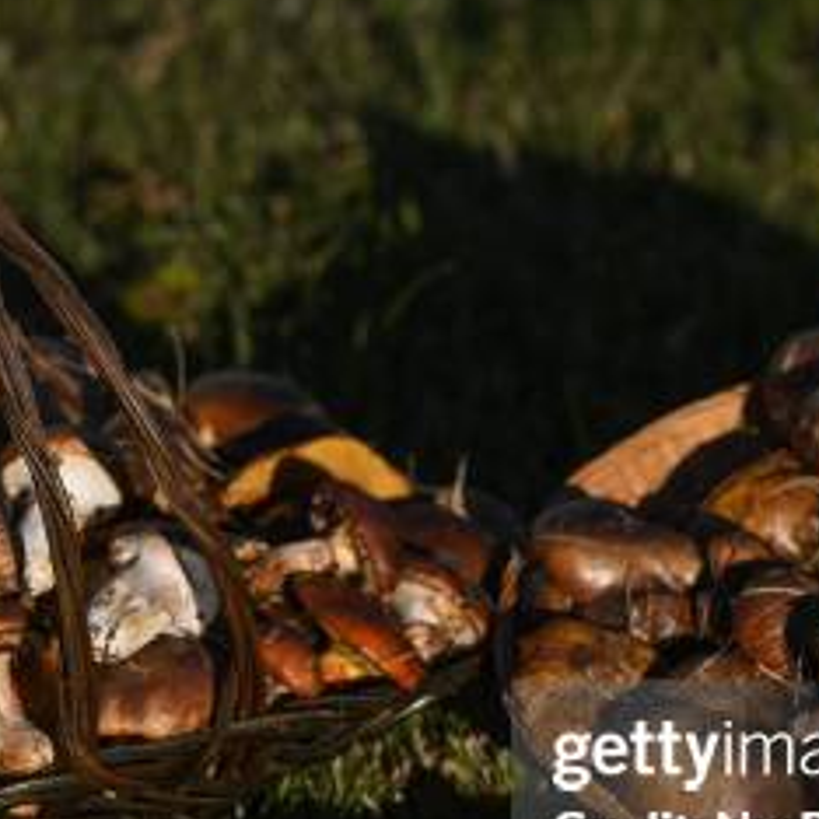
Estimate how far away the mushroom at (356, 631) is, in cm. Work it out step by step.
Endpoints: (291, 577), (424, 676)
Actual size ≈ 25.5 cm
Size in pixels = sqrt((424 - 291)^2 + (676 - 577)^2) = 166 px
Focal length ≈ 2520 px
Depth = focal length * actual size / size in pixels = 2520 * 25.5 / 166 = 387.1 cm
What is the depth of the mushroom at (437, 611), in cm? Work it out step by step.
Endpoints: (408, 563), (465, 650)
Actual size ≈ 16.8 cm
Size in pixels = sqrt((465 - 408)^2 + (650 - 563)^2) = 104 px
Depth = focal length * actual size / size in pixels = 2520 * 16.8 / 104 = 407.1 cm
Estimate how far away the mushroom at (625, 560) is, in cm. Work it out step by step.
Endpoints: (522, 543), (698, 590)
Actual size ≈ 29.0 cm
Size in pixels = sqrt((698 - 522)^2 + (590 - 543)^2) = 182 px
Depth = focal length * actual size / size in pixels = 2520 * 29.0 / 182 = 401.5 cm
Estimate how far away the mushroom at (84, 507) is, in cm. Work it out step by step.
Endpoints: (115, 477), (24, 587)
Actual size ≈ 22.4 cm
Size in pixels = sqrt((115 - 24)^2 + (587 - 477)^2) = 143 px
Depth = focal length * actual size / size in pixels = 2520 * 22.4 / 143 = 394.7 cm
